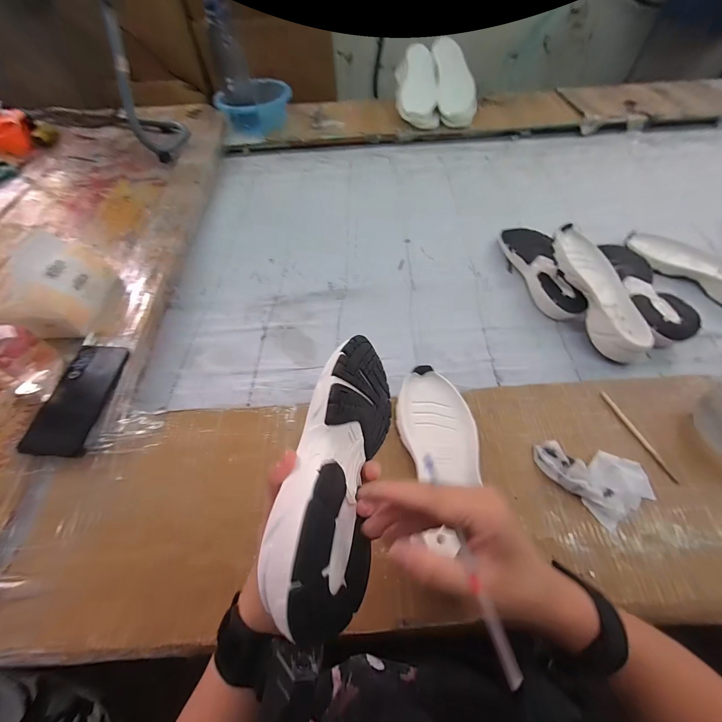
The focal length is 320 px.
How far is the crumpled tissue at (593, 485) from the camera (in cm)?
39.0
